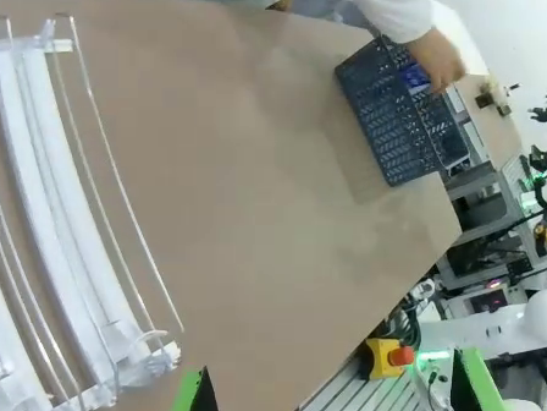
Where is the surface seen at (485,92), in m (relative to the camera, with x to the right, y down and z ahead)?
(1.453, -0.820, 2.775)

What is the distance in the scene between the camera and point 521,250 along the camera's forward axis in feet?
8.40

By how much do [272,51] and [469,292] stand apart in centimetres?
259.5

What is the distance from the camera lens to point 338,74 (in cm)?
88.5

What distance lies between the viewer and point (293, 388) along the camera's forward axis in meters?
0.52

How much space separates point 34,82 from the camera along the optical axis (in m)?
0.42

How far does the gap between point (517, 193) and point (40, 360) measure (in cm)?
270.9

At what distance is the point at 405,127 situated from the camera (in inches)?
31.93

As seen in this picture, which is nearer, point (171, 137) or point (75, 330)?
point (75, 330)

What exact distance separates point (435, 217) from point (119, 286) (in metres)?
0.79

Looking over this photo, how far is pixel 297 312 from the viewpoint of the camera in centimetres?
57.1

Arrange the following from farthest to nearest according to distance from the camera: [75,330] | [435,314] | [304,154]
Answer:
1. [435,314]
2. [304,154]
3. [75,330]

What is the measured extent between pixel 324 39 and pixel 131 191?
2.056ft

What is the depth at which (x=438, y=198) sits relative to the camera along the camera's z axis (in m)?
1.05

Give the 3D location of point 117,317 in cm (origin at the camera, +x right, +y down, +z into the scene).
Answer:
(-15.1, 10.3, 39.6)

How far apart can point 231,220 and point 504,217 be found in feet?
7.67

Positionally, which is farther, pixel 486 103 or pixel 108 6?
pixel 486 103

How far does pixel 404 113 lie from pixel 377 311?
37.9cm

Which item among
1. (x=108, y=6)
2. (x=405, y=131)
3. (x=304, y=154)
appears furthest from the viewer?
(x=405, y=131)

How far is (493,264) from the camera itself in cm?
271.2

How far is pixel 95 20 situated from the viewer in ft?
1.66

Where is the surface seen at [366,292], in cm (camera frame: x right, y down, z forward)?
(15.1, 14.1, 69.3)

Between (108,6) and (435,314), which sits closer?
(108,6)
